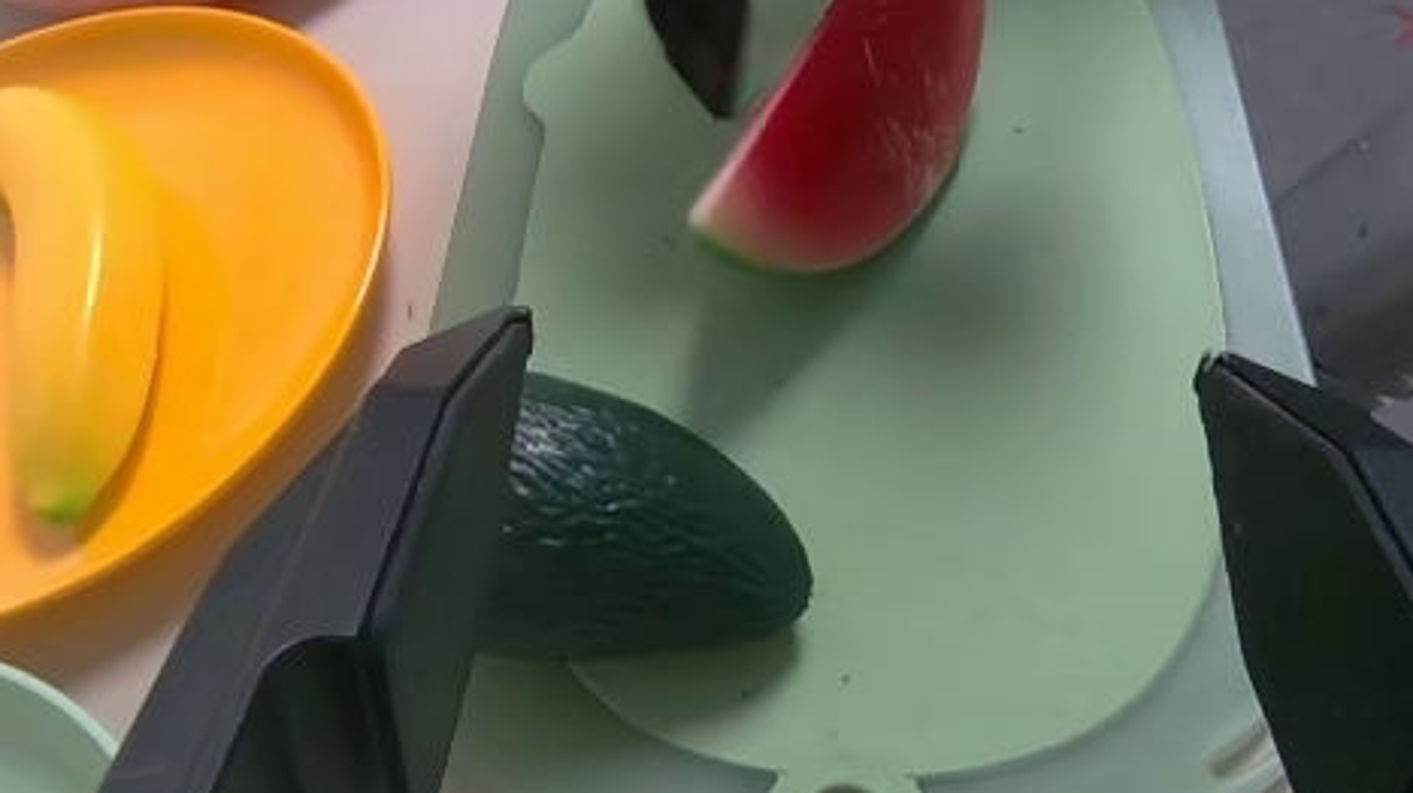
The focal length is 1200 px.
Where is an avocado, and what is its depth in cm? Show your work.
Location: (639, 546)
Edges: (638, 650), (677, 427)
Size in the image = sqrt((677 - 638)**2 + (650 - 427)**2) = 226 px
Real size ~ 4.3 cm
Depth = focal length * real size / size in the image = 1200 * 4.3 / 226 = 22.8 cm
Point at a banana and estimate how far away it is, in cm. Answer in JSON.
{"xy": [89, 261], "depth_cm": 30.4}
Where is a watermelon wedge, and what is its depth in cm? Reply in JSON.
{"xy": [848, 146], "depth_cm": 25.7}
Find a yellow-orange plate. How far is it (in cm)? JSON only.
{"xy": [258, 131], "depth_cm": 35.3}
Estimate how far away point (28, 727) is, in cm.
24.6
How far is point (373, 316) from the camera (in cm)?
31.8
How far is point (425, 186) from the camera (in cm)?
34.3
